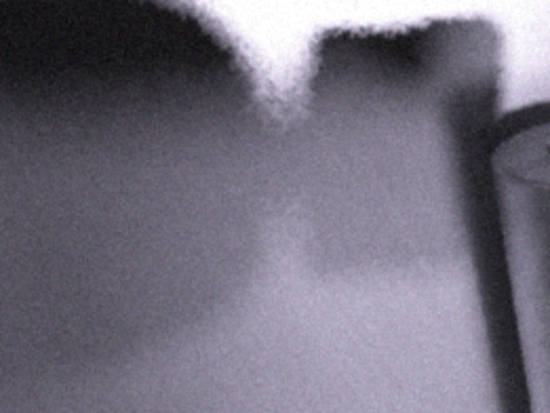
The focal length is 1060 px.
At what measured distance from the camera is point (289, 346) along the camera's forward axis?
0.478ft

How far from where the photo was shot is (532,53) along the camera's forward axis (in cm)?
13.4

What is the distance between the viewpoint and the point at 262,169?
0.442 ft

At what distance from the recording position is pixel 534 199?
4.85 inches

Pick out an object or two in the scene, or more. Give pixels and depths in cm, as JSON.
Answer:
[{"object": "tray", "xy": [319, 66], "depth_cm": 13.0}]
